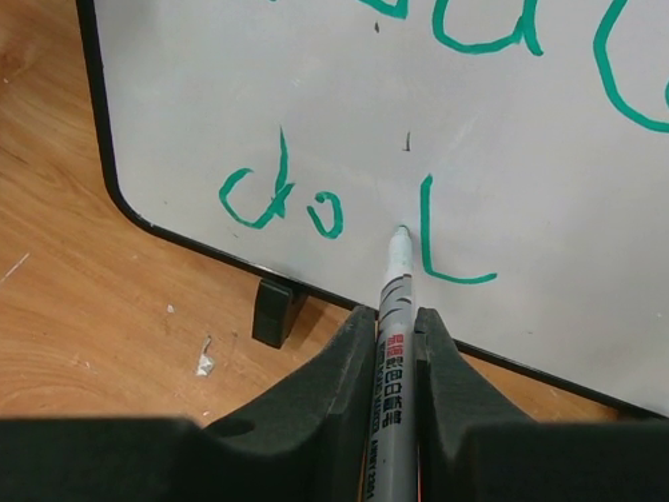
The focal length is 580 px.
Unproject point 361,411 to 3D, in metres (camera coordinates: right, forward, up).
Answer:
(0.005, 0.101, -0.028)

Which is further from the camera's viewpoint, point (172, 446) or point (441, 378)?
point (441, 378)

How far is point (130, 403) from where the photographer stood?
0.255 metres

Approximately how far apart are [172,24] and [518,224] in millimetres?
122

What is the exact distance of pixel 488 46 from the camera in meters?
0.146

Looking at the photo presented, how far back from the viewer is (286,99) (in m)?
0.181

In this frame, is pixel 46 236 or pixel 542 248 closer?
pixel 542 248

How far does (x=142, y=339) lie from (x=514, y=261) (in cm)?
16.3

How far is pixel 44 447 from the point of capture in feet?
0.118

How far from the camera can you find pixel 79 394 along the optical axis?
0.843ft

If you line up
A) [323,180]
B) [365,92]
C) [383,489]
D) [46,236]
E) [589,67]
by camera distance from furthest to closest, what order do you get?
1. [46,236]
2. [323,180]
3. [365,92]
4. [589,67]
5. [383,489]

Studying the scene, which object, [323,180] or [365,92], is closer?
[365,92]

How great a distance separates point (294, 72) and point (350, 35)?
22 millimetres

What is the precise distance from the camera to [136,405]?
0.255 meters

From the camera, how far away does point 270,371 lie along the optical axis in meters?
0.254

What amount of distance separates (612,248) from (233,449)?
0.159 m

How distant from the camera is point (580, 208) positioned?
166 millimetres

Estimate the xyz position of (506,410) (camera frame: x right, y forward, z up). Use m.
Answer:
(0.025, 0.081, -0.023)

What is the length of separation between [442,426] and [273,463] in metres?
0.034

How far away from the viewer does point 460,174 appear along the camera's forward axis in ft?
0.572

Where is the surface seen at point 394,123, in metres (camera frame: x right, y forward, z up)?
(0.019, 0.171, 0.038)

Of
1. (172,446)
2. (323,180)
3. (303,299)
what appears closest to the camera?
(172,446)

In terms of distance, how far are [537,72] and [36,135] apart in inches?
9.16
